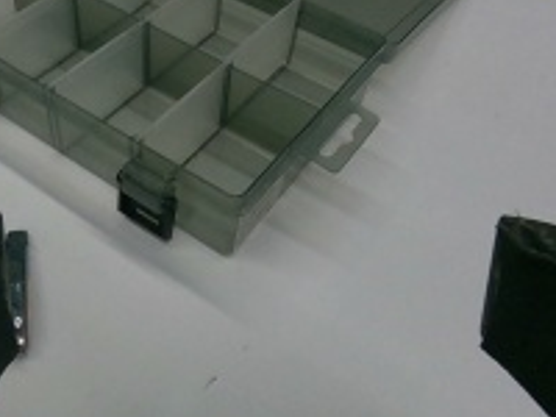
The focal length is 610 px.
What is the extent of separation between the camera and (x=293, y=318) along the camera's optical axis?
24.0 centimetres

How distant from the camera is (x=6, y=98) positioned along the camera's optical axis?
0.872ft

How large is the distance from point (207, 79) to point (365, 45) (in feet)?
0.298

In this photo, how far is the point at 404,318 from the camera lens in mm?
248

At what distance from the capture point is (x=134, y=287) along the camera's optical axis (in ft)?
0.776

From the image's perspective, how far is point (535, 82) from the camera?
0.358m

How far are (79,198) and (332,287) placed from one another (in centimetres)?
11.6

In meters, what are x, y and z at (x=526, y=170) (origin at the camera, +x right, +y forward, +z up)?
(0.119, 0.312, 0.018)

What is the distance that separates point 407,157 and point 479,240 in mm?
53

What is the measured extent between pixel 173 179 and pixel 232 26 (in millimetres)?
147

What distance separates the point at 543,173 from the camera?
313mm

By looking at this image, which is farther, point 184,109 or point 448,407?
point 184,109

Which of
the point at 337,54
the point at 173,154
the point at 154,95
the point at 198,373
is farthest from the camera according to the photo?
the point at 337,54

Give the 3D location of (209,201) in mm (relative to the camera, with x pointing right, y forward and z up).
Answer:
(-26, 228, 3)

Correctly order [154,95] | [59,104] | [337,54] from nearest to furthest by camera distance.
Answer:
1. [59,104]
2. [154,95]
3. [337,54]

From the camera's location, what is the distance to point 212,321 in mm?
233

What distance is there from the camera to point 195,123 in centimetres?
26.9

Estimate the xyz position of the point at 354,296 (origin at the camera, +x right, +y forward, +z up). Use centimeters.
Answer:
(3.0, 25.1, -3.5)

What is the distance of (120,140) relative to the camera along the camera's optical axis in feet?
0.767

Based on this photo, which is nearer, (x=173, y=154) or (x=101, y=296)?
(x=101, y=296)

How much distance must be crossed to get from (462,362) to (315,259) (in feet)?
0.223

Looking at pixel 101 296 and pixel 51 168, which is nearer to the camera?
pixel 101 296

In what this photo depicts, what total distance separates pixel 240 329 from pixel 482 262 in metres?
0.110
